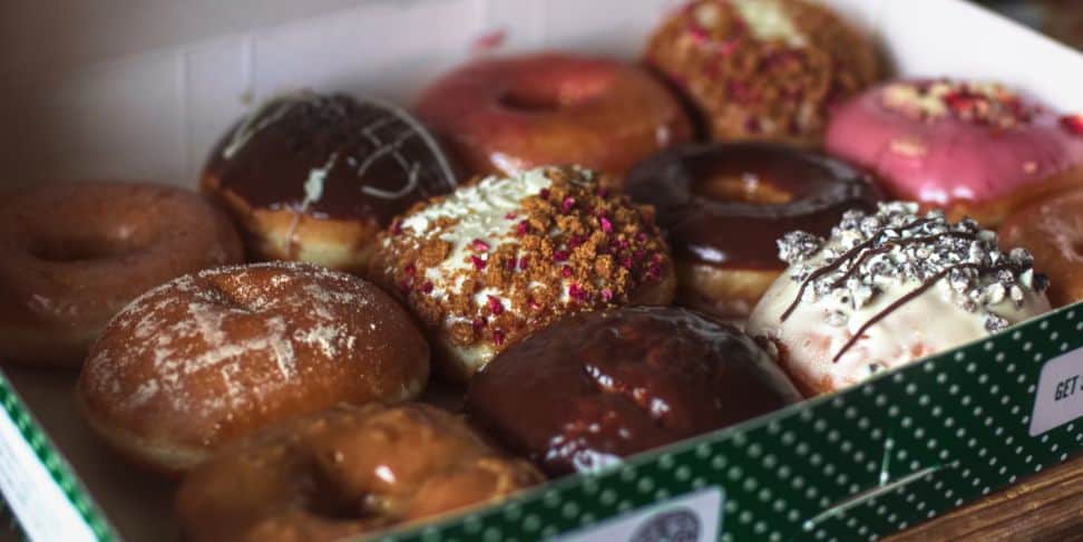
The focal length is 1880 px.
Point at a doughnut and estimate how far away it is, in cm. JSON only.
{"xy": [244, 359], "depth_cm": 47.2}
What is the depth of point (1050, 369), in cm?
46.6
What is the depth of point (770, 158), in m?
0.61
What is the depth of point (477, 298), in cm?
51.8
